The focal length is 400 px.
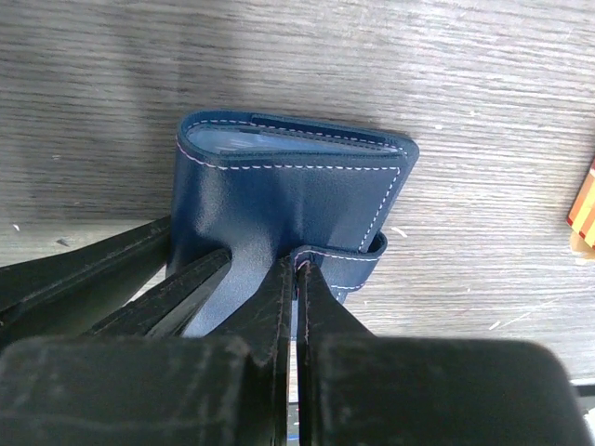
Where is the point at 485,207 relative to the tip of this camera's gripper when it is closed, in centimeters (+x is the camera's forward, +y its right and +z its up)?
(1.0, 7.6, 2.4)

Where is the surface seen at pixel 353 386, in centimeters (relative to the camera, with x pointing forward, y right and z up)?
(3.2, 0.5, -1.3)

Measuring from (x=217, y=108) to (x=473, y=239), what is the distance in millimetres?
124

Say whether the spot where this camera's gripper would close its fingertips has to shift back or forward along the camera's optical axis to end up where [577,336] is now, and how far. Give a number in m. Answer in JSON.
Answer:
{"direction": "forward", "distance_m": 0.135}

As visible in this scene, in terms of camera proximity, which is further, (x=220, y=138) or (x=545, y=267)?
(x=545, y=267)

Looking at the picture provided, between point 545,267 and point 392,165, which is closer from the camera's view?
point 392,165

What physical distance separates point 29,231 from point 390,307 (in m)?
0.158

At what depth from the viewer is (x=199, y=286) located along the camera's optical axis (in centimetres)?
12.4

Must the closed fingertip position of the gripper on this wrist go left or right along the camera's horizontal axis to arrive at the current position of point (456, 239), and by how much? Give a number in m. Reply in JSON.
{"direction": "right", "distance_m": 0.070}

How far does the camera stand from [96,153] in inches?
4.42

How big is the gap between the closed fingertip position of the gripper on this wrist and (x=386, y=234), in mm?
41

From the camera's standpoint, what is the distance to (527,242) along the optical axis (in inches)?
7.19

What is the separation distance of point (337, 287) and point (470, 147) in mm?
69

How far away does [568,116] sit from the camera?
0.434 feet

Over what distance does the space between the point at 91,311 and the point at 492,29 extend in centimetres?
13.5

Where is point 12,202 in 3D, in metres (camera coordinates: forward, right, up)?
(0.119, -0.084, 0.006)

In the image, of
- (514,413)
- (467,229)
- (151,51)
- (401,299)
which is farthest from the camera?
(401,299)

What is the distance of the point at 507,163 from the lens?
14.3cm

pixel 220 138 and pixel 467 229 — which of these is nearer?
pixel 220 138

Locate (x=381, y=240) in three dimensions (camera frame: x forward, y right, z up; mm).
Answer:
(151, 32, -6)

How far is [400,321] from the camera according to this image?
0.714 ft

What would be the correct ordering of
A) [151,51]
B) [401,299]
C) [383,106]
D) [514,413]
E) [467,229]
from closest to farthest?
[514,413], [151,51], [383,106], [467,229], [401,299]

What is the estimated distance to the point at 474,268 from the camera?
19.1 centimetres

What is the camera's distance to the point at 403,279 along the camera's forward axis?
0.188m

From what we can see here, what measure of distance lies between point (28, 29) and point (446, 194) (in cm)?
13.5

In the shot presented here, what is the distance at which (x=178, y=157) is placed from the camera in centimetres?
10.7

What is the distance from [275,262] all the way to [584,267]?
174 mm
